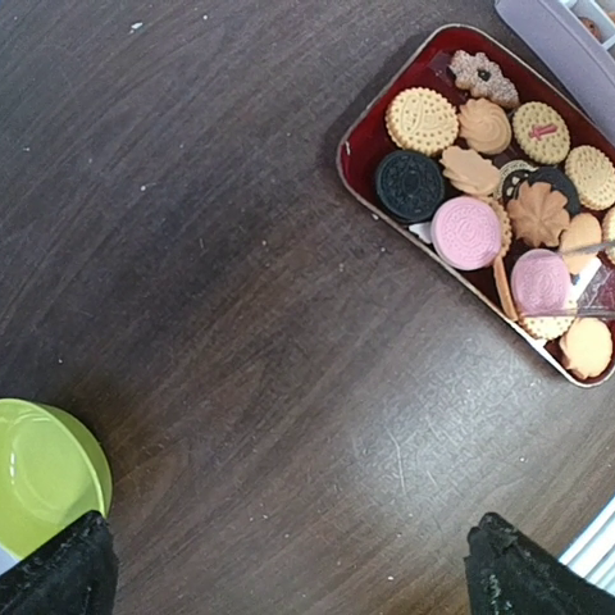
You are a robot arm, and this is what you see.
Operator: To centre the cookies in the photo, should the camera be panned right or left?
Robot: right
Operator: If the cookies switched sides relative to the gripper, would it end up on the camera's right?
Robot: no
